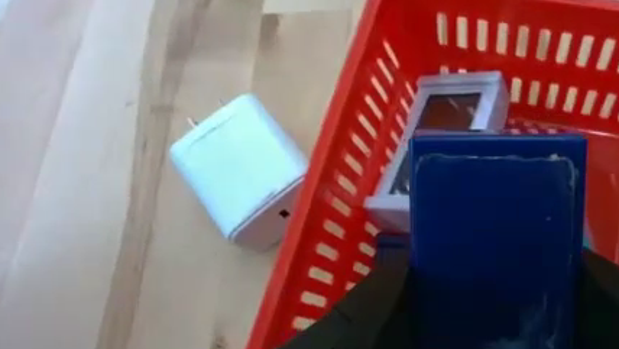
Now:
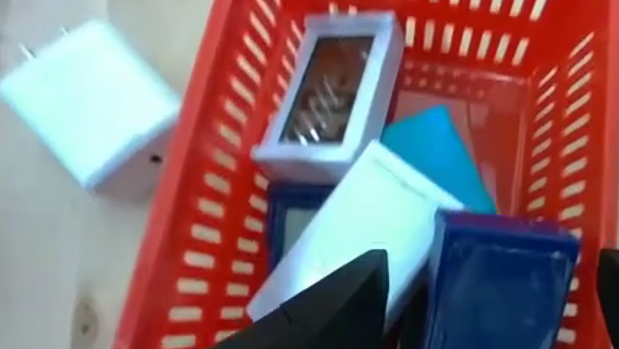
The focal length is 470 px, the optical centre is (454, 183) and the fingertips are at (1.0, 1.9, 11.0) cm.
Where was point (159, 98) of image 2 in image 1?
[291, 159]
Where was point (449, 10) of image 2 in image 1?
[555, 70]
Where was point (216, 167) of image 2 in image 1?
[333, 214]
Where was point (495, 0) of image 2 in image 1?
[602, 60]
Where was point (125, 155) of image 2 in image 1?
[260, 209]
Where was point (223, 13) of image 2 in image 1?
[350, 77]
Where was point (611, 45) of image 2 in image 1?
out of view
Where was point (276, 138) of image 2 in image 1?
[388, 188]
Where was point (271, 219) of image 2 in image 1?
[377, 265]
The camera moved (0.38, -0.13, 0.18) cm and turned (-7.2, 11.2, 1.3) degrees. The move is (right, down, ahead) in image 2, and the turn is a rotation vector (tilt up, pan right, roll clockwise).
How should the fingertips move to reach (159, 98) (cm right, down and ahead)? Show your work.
In image 1: (291, 159)
Lens distortion: small, but the shift is too small to rely on once the turn is undone
Depth ≈ 14.6 cm
Right of the camera = (x - centre x) * depth / focal length = (159 - 454) * 14.6 / 470 = -9.2 cm
Down from the camera = (y - centre y) * depth / focal length = (98 - 183) * 14.6 / 470 = -2.6 cm
Offset = (right, down, depth) - fingertips = (-9.2, -2.6, 14.6) - (1.0, 1.9, 11.0) = (-10.2, -4.5, 3.6) cm
Between the fingers? no
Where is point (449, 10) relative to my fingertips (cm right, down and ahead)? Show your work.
In image 1: (555, 70)
Lens distortion: small, but the shift is too small to rely on once the turn is undone
Depth ≈ 16.2 cm
Right of the camera = (x - centre x) * depth / focal length = (449 - 454) * 16.2 / 470 = -0.2 cm
Down from the camera = (y - centre y) * depth / focal length = (10 - 183) * 16.2 / 470 = -6.0 cm
Offset = (right, down, depth) - fingertips = (-0.2, -6.0, 16.2) - (1.0, 1.9, 11.0) = (-1.2, -7.9, 5.2) cm
Between the fingers? no
